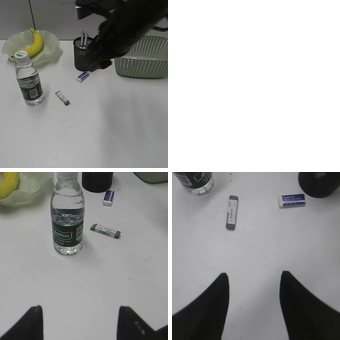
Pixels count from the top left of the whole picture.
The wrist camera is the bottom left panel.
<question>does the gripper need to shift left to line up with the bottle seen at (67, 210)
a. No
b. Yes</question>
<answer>b</answer>
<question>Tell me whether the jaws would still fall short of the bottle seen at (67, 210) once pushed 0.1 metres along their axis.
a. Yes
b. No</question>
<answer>a</answer>
